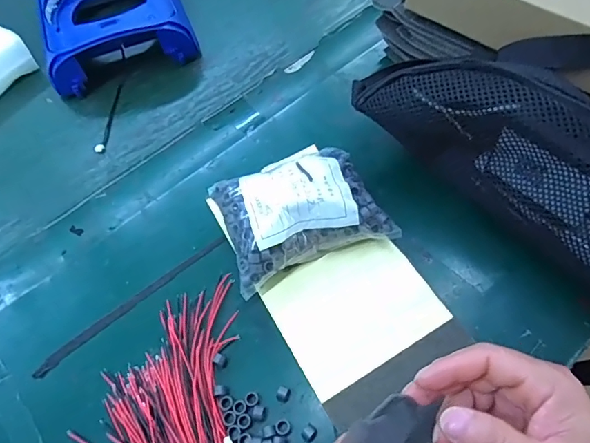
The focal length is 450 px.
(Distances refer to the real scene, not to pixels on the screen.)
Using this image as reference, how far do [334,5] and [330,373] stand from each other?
45.3 cm

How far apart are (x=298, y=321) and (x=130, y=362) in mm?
135

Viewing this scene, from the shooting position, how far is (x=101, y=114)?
0.514m

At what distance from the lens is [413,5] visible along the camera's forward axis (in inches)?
17.07

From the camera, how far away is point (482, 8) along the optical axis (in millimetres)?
386

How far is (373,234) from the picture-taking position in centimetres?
37.6

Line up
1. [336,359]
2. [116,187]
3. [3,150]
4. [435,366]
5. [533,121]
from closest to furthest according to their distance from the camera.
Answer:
1. [435,366]
2. [533,121]
3. [336,359]
4. [116,187]
5. [3,150]

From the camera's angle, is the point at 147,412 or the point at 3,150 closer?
the point at 147,412

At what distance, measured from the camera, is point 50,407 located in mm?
349

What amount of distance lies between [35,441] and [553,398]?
0.349 metres

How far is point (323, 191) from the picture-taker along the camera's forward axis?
1.194ft

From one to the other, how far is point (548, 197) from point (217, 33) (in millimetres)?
425

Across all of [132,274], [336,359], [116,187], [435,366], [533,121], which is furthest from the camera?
[116,187]

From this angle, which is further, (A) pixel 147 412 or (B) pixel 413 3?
(B) pixel 413 3

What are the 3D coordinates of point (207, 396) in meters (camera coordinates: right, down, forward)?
(-0.064, 0.129, 0.335)

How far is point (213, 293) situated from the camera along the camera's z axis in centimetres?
38.4

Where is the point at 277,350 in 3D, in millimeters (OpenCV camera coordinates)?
(-14, 100, 353)

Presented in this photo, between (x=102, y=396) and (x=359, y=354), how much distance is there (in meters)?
0.198

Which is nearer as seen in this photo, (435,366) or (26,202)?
(435,366)

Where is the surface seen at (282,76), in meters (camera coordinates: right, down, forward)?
(-0.014, -0.164, 0.511)

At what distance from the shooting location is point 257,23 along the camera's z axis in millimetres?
569

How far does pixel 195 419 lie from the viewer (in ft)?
1.064

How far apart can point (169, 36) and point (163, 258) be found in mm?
264
